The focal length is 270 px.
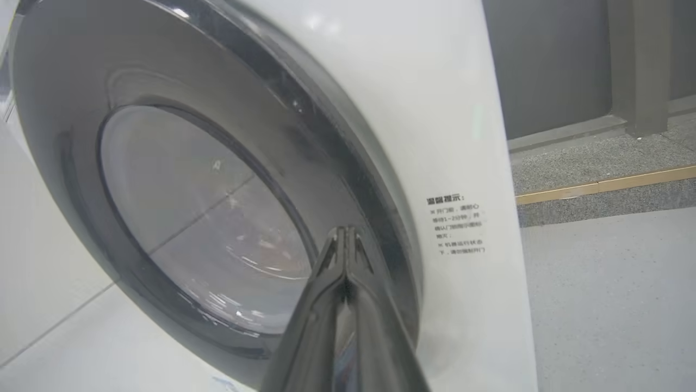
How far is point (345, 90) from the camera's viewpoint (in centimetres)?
15.7

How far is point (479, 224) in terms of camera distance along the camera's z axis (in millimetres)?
169

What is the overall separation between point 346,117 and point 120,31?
5.61 inches

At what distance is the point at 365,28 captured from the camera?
0.455 feet

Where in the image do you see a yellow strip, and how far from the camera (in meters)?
(604, 185), 0.690 meters

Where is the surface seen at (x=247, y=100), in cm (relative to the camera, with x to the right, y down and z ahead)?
(-5.3, -5.2, 14.6)

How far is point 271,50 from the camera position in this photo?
12.9cm

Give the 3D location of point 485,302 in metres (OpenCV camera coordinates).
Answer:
(0.104, 0.079, 0.196)

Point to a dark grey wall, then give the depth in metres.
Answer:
[548, 59], 0.851 metres

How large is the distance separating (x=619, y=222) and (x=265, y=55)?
3.171ft

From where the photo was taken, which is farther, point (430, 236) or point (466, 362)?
point (466, 362)

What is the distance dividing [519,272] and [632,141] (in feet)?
3.166

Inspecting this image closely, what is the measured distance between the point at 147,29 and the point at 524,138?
1.121m

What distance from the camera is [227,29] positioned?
0.421 ft

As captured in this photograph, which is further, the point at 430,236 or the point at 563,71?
the point at 563,71

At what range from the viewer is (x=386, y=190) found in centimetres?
15.4

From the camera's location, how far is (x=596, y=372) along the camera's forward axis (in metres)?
0.437

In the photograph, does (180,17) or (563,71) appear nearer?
(180,17)

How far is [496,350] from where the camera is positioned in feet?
0.708
